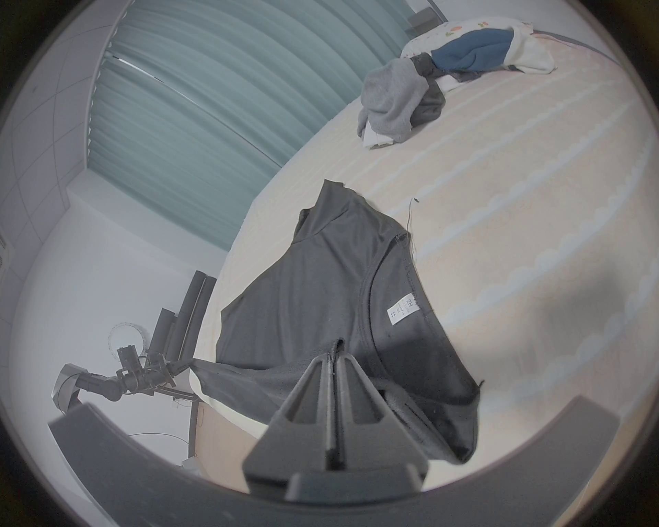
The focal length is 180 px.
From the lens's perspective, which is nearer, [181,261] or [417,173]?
[417,173]

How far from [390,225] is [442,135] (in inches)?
7.78

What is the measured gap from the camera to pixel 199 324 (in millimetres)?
1775

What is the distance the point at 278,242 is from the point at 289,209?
143 millimetres

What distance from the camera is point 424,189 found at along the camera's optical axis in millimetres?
210

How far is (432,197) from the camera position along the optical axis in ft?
0.64

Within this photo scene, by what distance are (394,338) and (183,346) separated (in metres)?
2.42

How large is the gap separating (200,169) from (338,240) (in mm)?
1918

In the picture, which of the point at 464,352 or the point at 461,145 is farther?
the point at 461,145

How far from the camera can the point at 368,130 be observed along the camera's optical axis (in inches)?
13.17

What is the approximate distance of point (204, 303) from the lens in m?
1.92

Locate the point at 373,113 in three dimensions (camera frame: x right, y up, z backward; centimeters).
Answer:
(9.3, 31.8, -29.9)

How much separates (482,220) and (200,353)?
3.266 feet

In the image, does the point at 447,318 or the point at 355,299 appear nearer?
the point at 447,318

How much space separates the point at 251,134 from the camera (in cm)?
119.5

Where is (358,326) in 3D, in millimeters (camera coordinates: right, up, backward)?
(33, -69, -188)

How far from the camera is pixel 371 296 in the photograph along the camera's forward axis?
198mm

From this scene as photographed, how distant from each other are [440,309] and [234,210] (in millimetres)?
2167

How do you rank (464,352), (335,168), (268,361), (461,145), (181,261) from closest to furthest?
(464,352), (461,145), (268,361), (335,168), (181,261)

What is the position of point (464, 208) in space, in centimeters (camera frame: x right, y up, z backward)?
(14.8, 6.0, -15.9)

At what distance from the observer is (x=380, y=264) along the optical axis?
0.680 ft

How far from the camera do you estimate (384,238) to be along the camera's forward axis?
0.696ft

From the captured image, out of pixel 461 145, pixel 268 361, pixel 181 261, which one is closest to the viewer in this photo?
pixel 461 145
